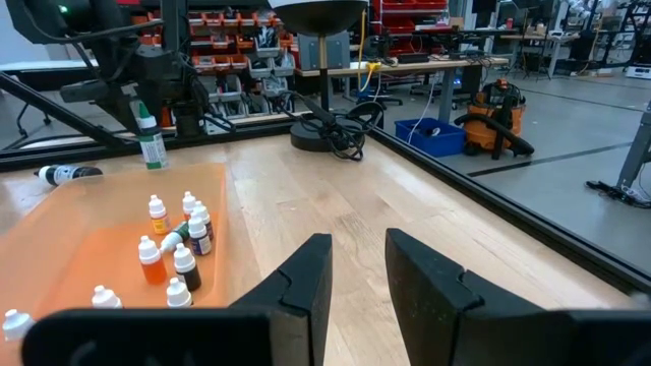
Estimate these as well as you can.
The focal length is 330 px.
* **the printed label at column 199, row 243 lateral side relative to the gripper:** Left.
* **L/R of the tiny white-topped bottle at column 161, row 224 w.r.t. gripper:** Left.
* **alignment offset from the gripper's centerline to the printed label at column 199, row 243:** Left: 14.8 cm, down: 12.6 cm.
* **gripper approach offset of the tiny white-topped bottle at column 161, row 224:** 24.9 cm.
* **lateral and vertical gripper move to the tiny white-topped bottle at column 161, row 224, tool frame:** Left: 20.8 cm, down: 12.3 cm.
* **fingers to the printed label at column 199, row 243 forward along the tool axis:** 21.1 cm.
